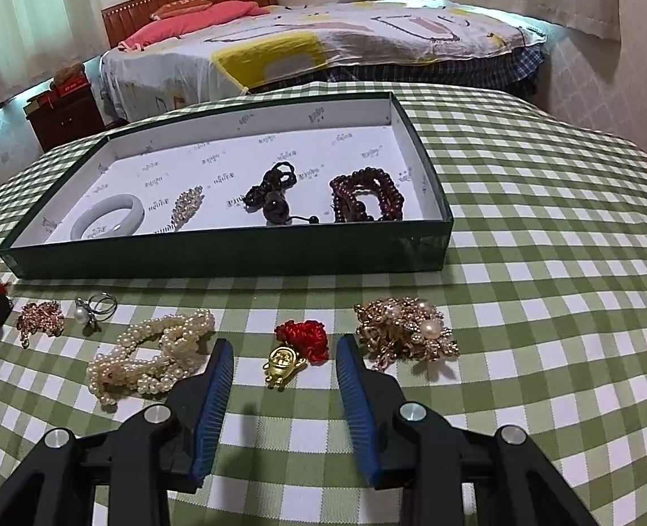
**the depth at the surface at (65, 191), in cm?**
27.0 cm.

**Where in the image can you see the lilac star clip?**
There isn't a lilac star clip in this view.

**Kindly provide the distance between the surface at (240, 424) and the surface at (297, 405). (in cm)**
2.5 cm.

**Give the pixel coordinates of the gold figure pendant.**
(294, 356)

